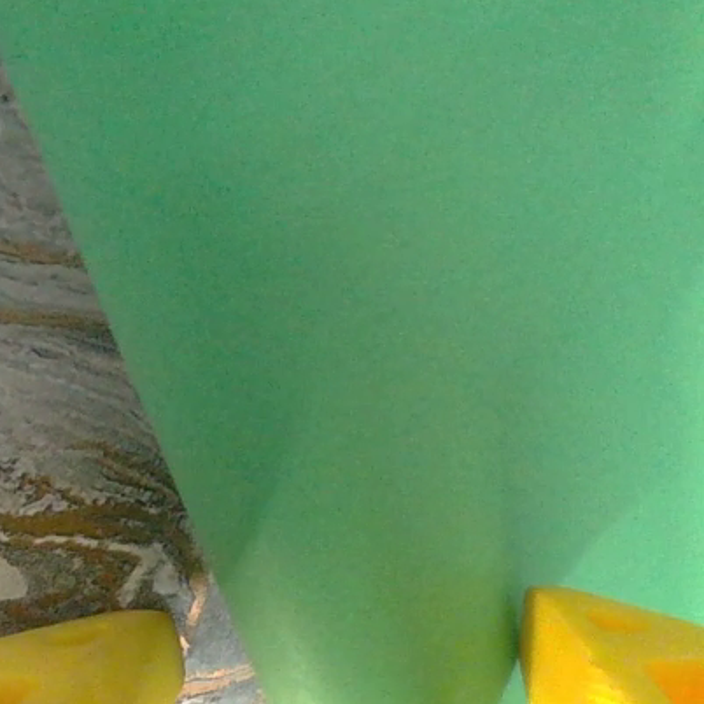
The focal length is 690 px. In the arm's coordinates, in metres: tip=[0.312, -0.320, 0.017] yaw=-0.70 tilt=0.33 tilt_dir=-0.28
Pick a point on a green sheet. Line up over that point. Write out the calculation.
Green sheet: pixel (426, 218)
Spot straight below the gripper: (333, 627)
Gap right in the picture ≈ 0.011 m
Gap up in the picture ≈ 0.054 m
Picture right, in the arm's axes = (cos(yaw), sin(yaw)) = (cos(-0.70), sin(-0.70)) = (0.765, -0.644)
Picture up, in the arm's axes = (-sin(yaw), cos(yaw)) = (0.644, 0.765)
Move = gap right * picture right + gap up * picture up = 0.011 * (0.765, -0.644) + 0.054 * (0.644, 0.765) = (0.043, 0.034) m
New position = tip + move = (0.312, -0.320) + (0.043, 0.034) = (0.355, -0.286) m
Distance to move = sqrt(0.043^2 + 0.034^2) = 0.055 m
Lined up before moving (within 0.02 m)? 0.055 >= 0.02, so no
